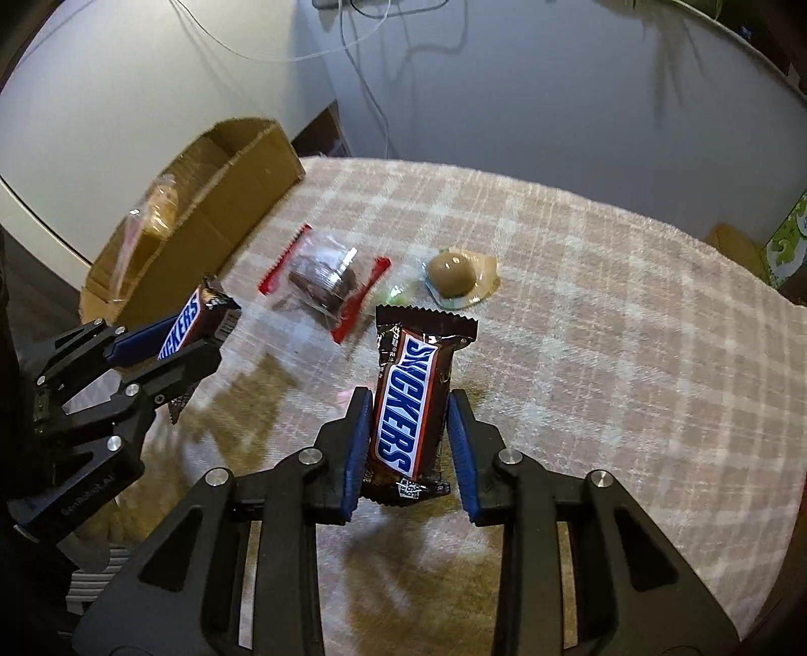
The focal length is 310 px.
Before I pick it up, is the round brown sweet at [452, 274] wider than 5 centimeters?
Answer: No.
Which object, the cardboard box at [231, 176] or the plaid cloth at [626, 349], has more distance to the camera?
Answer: The cardboard box.
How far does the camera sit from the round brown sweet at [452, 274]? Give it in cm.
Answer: About 17.3 centimeters.
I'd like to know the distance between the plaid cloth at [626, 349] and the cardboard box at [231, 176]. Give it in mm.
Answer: About 297 millimeters.
